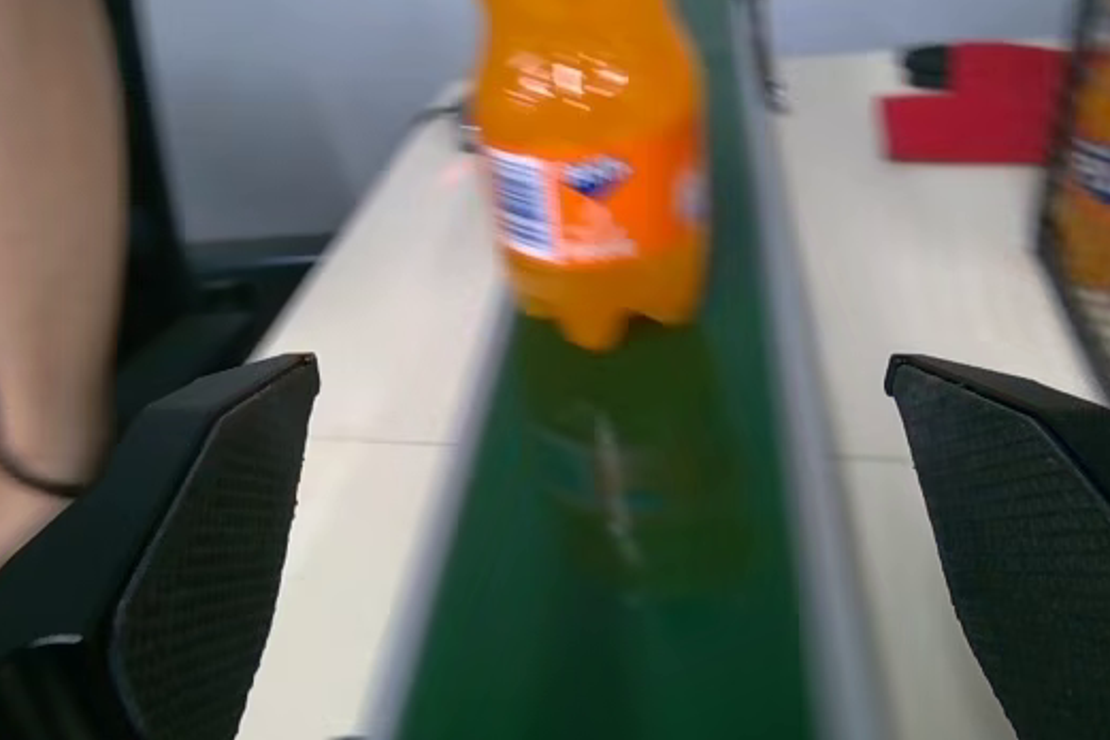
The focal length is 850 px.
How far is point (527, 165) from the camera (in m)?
0.221
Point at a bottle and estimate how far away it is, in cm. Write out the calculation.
Position in the image: (591, 103)
Endpoints: (478, 81), (694, 54)
Apparent span = sqrt((694 - 478)^2 + (81 - 54)^2) = 218 px
Actual span: about 5.7 cm
Depth = focal length * actual span / apparent span = 850 * 5.7 / 218 = 22.2 cm
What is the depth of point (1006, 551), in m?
0.078
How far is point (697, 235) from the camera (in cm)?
23.8
